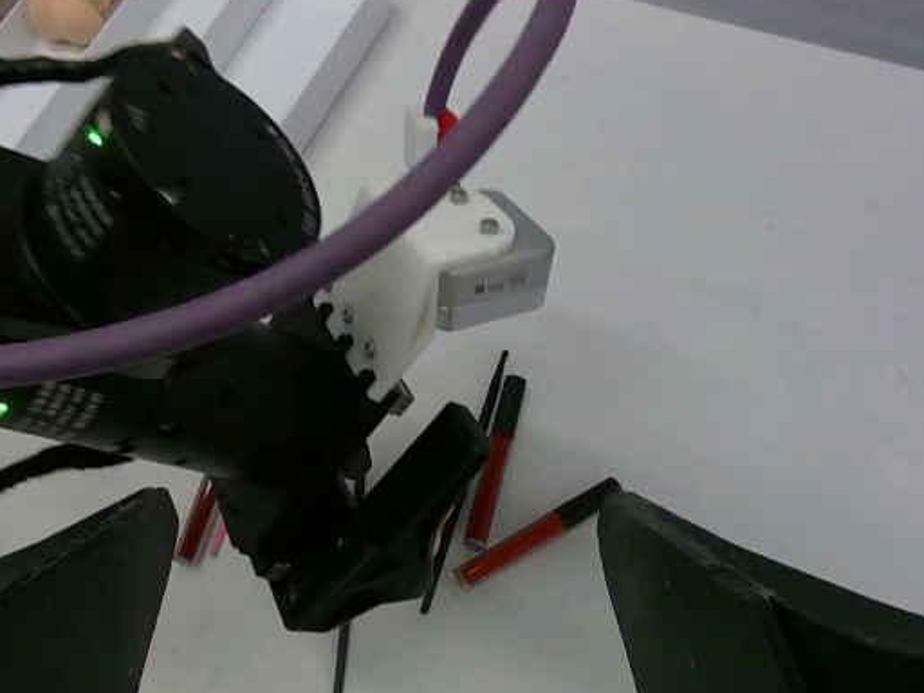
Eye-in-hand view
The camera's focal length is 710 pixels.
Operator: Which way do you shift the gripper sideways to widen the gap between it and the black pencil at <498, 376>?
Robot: left
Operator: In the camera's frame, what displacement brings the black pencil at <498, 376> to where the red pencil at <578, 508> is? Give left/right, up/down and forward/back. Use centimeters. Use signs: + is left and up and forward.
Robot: -3.7, -7.3, -4.0
